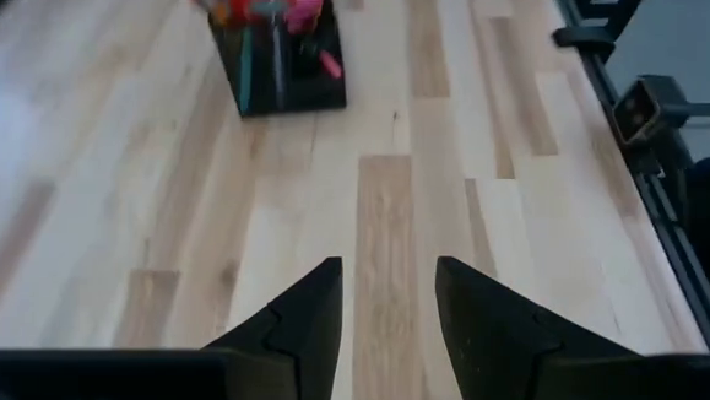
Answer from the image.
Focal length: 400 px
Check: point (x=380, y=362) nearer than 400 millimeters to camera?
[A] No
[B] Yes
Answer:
B
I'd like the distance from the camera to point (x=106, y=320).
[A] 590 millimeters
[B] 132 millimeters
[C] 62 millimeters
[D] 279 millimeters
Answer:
D
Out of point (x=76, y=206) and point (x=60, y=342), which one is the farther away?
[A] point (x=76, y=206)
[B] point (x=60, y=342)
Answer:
A
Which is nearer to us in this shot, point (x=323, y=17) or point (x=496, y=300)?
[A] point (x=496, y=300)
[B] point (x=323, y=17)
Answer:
A
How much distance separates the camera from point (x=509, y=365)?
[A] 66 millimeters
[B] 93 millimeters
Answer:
A
